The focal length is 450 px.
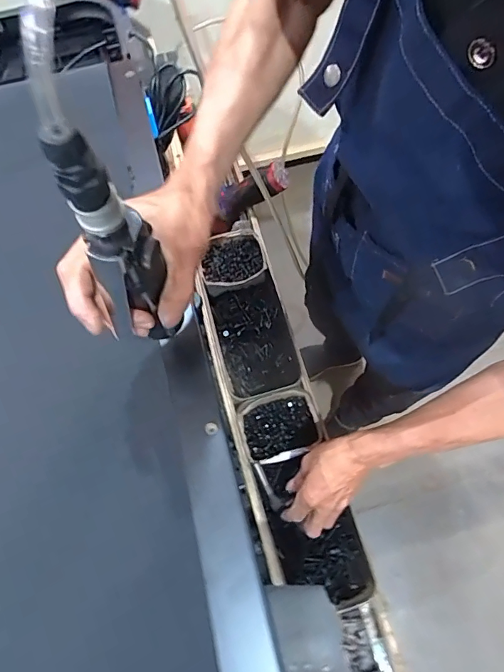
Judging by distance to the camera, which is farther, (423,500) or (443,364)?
(423,500)

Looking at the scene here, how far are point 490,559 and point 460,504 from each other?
15.7cm

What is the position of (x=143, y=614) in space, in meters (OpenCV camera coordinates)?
(-0.106, 0.272, 0.443)

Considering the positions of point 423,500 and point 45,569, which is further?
point 423,500

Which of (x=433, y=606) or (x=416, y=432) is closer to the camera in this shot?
(x=416, y=432)

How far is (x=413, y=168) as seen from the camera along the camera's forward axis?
0.333 meters

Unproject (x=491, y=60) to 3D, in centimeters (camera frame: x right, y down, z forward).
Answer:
(12.5, -14.3, 23.6)

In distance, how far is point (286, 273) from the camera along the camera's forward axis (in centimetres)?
152.2

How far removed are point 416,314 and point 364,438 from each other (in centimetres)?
16.9

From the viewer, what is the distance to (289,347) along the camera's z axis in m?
0.816

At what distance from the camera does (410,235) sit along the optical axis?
40.9cm

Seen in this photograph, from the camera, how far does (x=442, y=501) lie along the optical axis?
1.262 metres

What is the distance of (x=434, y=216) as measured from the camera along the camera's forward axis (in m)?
0.345

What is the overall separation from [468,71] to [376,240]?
0.863 feet

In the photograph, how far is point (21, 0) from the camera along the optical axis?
989 mm

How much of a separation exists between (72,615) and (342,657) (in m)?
0.261

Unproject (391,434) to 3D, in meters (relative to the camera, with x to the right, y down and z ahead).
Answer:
(0.164, 0.115, 0.531)

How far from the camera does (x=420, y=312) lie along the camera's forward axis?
56.3cm

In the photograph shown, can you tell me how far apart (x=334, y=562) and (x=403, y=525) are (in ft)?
2.164

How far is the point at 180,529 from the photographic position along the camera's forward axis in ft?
1.647

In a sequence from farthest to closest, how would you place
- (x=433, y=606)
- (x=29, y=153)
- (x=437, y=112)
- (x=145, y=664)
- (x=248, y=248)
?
(x=433, y=606), (x=248, y=248), (x=29, y=153), (x=145, y=664), (x=437, y=112)

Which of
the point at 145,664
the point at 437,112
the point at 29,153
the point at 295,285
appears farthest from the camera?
the point at 295,285

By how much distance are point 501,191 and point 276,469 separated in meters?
0.550
